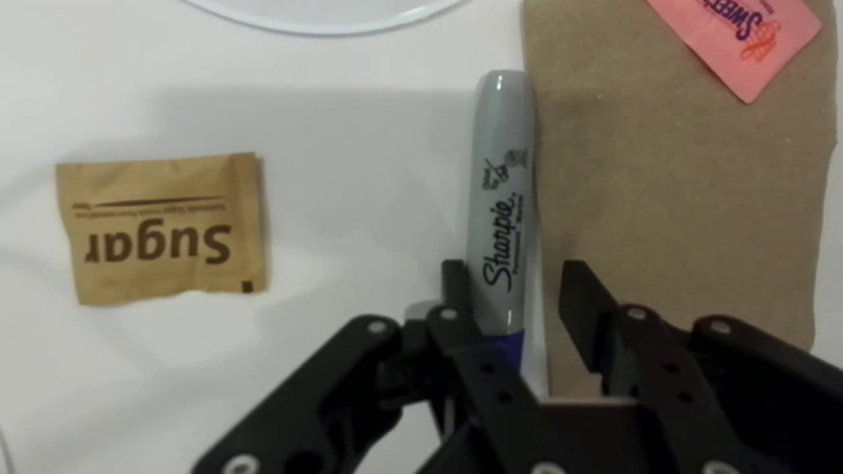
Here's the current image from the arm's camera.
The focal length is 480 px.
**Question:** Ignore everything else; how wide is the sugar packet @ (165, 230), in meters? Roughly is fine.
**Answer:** 0.05 m

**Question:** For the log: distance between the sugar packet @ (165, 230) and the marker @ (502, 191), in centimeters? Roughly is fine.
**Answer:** 11 cm

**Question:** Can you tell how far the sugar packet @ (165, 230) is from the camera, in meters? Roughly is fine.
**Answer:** 0.16 m

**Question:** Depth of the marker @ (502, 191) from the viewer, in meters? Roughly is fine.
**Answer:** 0.16 m

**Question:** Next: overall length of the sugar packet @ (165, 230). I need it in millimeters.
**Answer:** 65 mm

